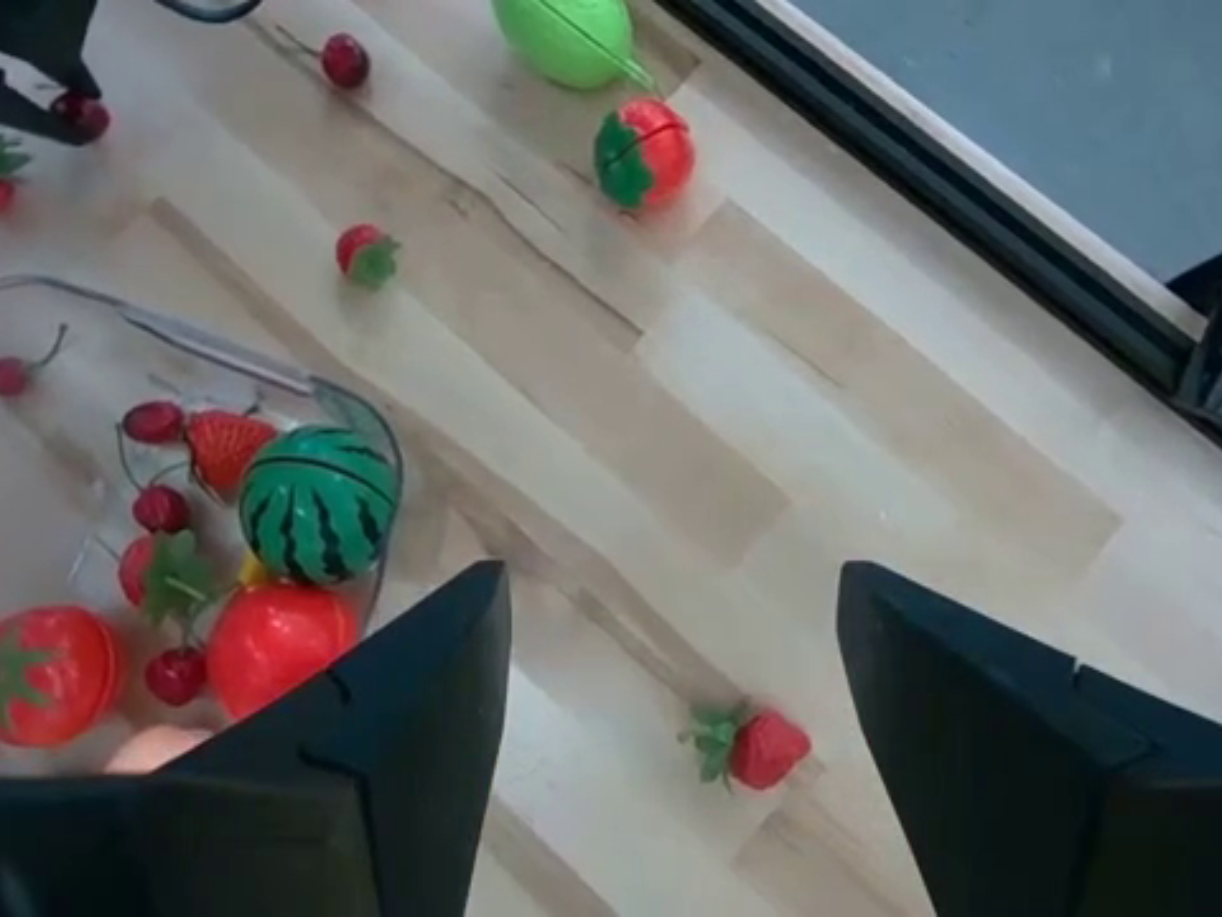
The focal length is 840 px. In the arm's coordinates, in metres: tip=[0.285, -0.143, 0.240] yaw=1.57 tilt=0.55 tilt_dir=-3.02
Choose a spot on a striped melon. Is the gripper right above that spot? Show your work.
Striped melon: pixel (322, 503)
Where the gripper would land: (684, 605)
Error right in the picture ≈ -0.132 m
Error up in the picture ≈ 0.035 m
Picture right, in the arm's axes = (cos(yaw), sin(yaw)) = (cos(1.57), sin(1.57)) = (0.001, 1.000)
Picture up, in the arm's axes = (-sin(yaw), cos(yaw)) = (-1.000, 0.001)
Move = error right × picture right + error up × picture up = -0.132 × (0.001, 1.000) + 0.035 × (-1.000, 0.001) = (-0.035, -0.132) m
New position = tip + move = (0.285, -0.143) + (-0.035, -0.132) = (0.250, -0.275) m
Length of the move = √((-0.035)² + (-0.132)²) = 0.137 m
Lined up (within 0.02 m)? 0.137 ≥ 0.02, so no
